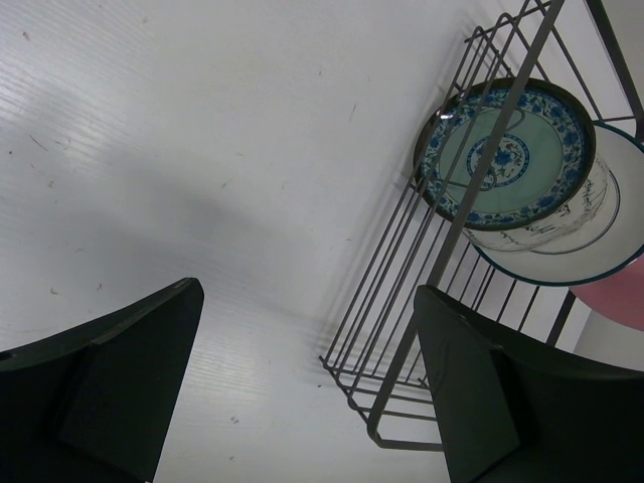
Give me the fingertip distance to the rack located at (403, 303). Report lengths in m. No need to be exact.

0.32 m

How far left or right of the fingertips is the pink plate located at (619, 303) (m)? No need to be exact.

Right 0.29 m

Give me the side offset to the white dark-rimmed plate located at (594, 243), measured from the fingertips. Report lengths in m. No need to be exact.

Right 0.27 m

